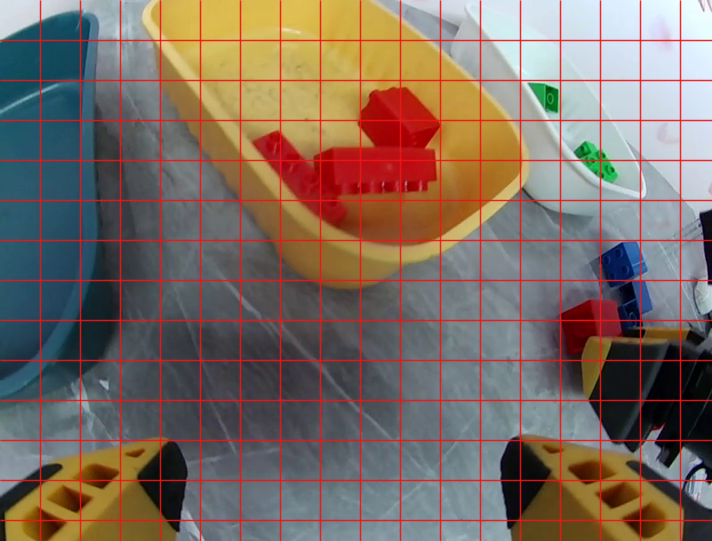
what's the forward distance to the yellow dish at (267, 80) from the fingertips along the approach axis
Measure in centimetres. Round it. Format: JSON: {"answer_cm": 21}
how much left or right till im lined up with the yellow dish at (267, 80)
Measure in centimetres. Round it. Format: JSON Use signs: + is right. {"right_cm": -6}
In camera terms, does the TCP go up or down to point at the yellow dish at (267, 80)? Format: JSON {"answer": "up"}
